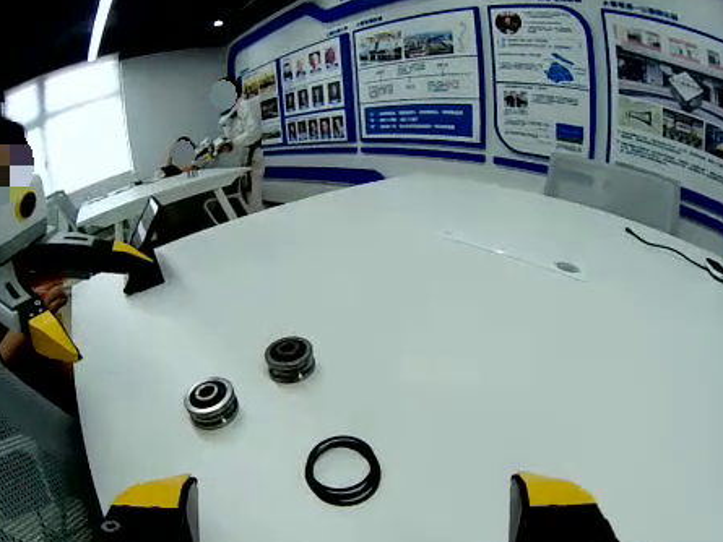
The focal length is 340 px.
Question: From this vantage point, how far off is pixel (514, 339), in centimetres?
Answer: 31 cm

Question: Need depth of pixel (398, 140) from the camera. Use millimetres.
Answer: 2650 mm

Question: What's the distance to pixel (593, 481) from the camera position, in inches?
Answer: 6 in

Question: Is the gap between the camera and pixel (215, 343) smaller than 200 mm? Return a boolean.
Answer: false

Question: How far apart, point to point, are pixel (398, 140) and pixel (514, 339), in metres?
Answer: 2.61 m

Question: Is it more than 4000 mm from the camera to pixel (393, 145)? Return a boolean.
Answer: false

